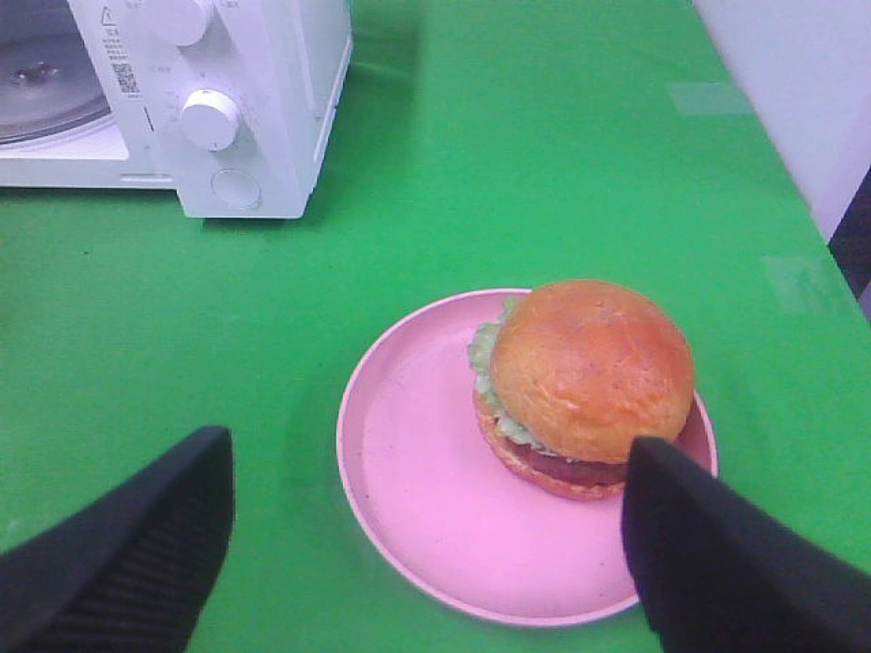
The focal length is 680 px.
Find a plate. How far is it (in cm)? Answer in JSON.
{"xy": [410, 476], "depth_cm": 37.9}
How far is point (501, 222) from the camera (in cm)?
53.1
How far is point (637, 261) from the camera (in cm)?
49.7
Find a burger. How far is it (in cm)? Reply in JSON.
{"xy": [587, 385], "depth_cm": 31.7}
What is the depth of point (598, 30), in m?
0.747
